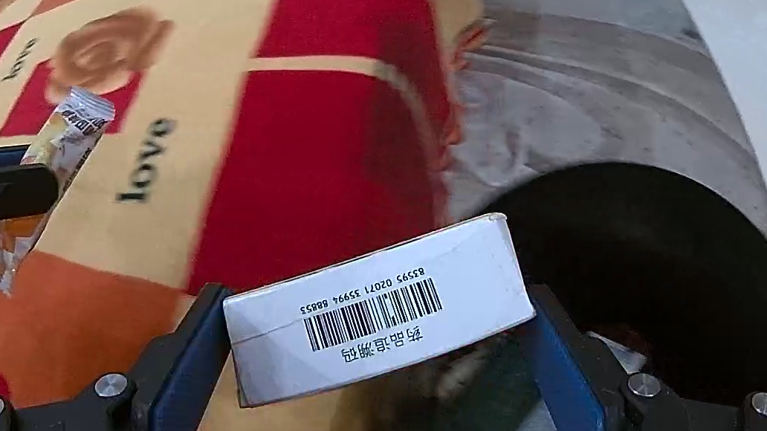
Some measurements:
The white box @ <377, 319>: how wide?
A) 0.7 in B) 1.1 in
B)

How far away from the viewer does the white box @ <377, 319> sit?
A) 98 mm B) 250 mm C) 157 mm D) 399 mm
A)

